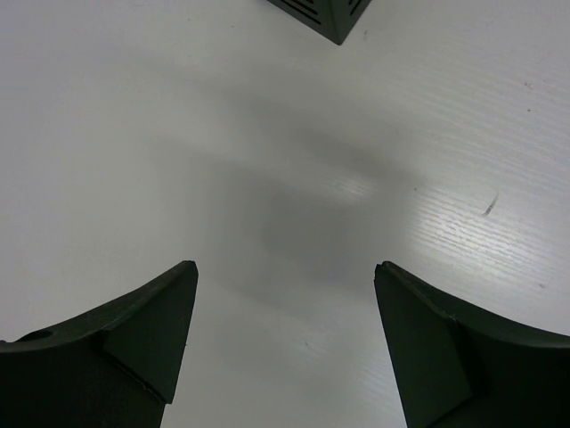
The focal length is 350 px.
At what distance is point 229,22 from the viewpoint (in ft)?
0.792

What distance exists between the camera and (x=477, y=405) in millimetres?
70

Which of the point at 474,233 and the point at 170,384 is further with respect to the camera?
the point at 474,233

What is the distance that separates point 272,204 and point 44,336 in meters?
0.181

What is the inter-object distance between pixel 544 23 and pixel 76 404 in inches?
10.71

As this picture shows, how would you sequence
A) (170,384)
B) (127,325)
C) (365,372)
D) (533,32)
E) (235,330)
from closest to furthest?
(127,325) → (170,384) → (533,32) → (365,372) → (235,330)

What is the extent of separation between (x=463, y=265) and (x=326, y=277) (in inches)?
3.50

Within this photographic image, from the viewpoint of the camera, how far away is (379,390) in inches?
9.59

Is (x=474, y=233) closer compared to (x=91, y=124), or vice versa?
(x=474, y=233)

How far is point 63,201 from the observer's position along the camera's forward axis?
0.948ft

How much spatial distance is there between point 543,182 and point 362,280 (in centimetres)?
12.5

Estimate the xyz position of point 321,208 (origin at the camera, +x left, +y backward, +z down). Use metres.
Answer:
(-0.020, -0.240, -0.007)

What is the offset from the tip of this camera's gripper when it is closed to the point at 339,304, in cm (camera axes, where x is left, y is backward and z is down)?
(-3.6, -9.5, 3.8)

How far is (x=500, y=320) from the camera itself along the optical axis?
0.084 m

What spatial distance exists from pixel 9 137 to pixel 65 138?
5.8cm

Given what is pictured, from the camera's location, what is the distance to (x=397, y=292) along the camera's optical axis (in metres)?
0.119

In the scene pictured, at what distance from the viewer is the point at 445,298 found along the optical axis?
0.328 ft

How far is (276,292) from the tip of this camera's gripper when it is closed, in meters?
0.110

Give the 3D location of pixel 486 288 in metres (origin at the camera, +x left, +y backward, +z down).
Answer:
(-0.124, -0.221, 0.044)

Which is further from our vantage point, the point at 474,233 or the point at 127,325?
the point at 474,233

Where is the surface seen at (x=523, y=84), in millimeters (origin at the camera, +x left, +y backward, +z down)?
(-137, -205, -79)

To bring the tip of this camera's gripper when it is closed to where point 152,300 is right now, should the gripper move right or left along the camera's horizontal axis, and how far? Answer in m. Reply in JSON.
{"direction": "left", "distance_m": 0.038}

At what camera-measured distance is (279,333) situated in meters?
0.257

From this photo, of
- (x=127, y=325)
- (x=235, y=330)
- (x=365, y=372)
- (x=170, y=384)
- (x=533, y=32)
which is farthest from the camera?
(x=235, y=330)

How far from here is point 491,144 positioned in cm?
21.2

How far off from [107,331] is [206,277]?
19.1cm

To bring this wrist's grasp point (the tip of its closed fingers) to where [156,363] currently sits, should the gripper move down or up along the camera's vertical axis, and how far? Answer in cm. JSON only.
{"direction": "down", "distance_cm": 2.2}
